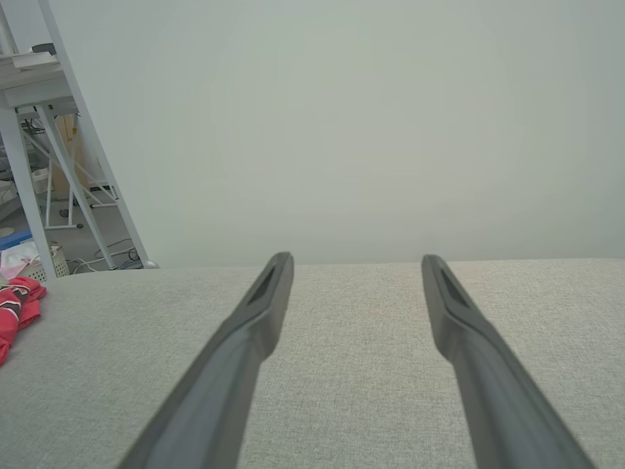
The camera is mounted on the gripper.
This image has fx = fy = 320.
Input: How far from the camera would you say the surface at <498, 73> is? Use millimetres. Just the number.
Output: 504
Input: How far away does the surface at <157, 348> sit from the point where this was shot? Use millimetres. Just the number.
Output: 365
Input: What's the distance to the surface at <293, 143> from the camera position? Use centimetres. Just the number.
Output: 66
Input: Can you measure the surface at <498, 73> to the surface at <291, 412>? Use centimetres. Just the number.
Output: 58
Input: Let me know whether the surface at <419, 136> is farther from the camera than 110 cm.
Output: no
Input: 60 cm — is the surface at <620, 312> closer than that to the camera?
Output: yes
